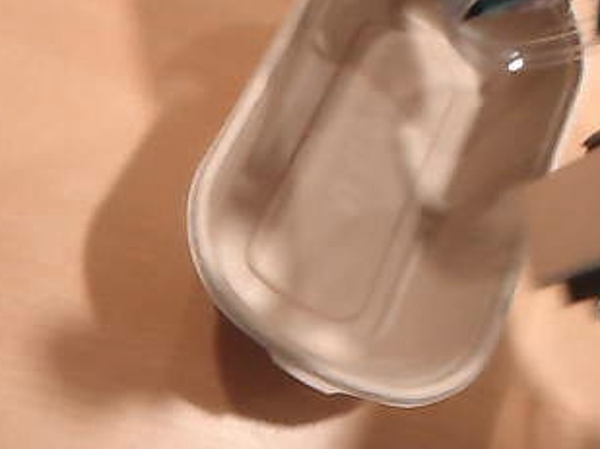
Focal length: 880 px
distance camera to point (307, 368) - 26.6 cm.
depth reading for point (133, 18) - 32.6 cm.
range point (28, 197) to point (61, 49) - 5.4 cm.
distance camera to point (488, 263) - 31.0 cm.
